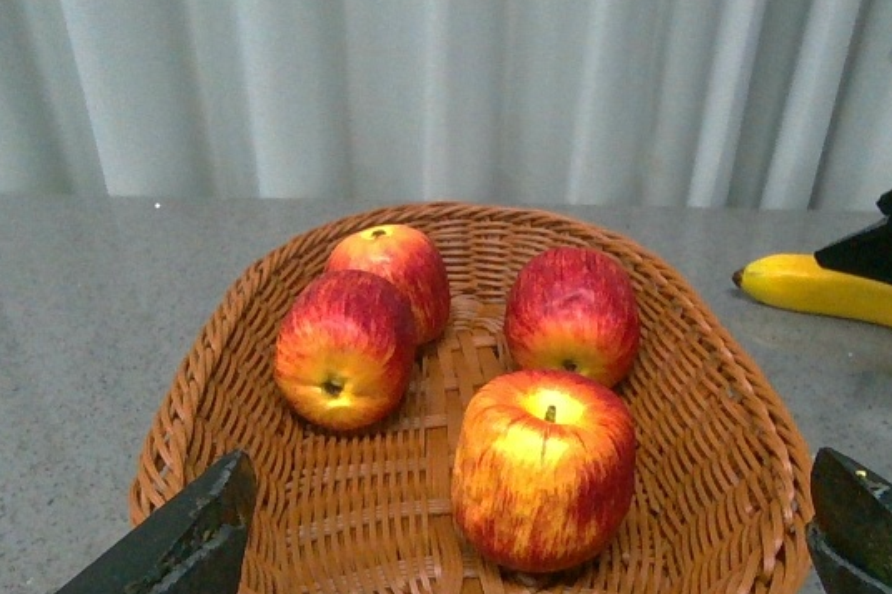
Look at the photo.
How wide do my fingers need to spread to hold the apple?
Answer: 0.06 m
